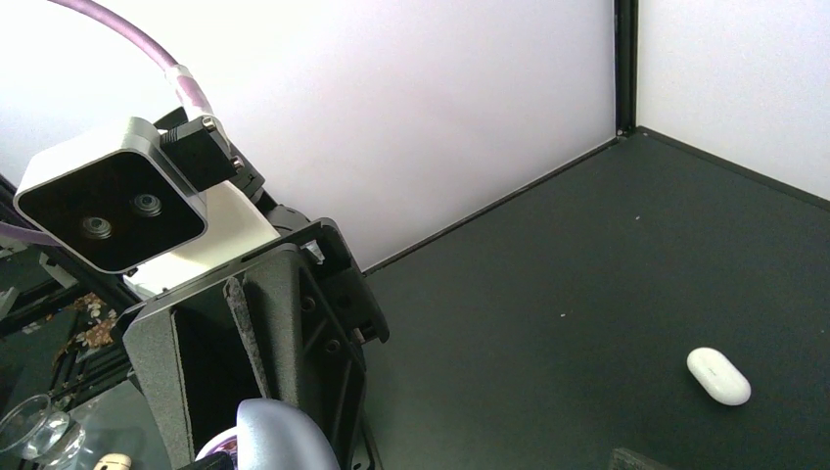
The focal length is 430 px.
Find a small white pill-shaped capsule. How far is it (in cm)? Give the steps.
Pixel: (718, 376)
Endpoints: (704, 389), (732, 364)
Size in the image = √((732 − 704)² + (389 − 364)²) = 38 px
Actual size ≈ 4.0 cm
Depth = focal length × actual size / size in the image = 430 × 4.0 / 38 = 45.3 cm
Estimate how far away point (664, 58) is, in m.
0.753
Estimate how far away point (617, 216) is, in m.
0.704
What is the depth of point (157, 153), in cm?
13.5
